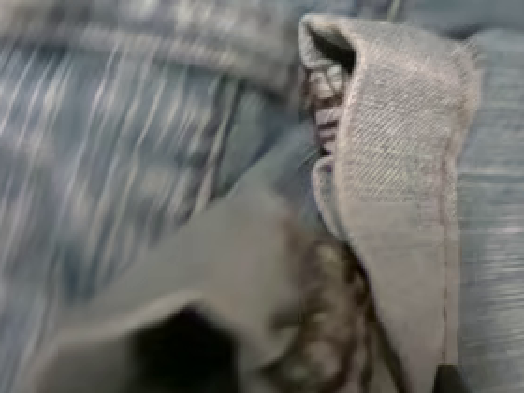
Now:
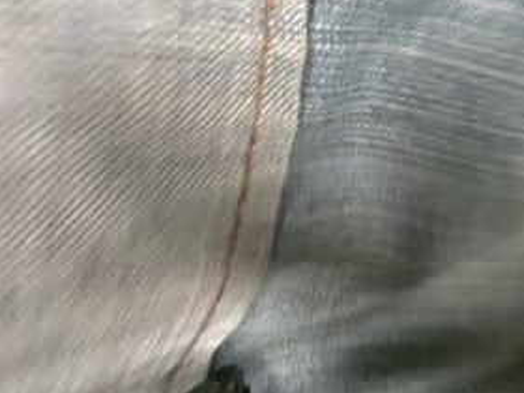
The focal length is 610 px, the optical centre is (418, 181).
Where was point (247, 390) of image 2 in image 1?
on the gripper
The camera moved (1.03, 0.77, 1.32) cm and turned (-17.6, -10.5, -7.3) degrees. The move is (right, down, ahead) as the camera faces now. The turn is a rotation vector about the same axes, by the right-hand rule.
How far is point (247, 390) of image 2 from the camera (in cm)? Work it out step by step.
Match in image 1: it moves with the camera, so can't triangulate
Depth by eye ≈ 9.5 cm
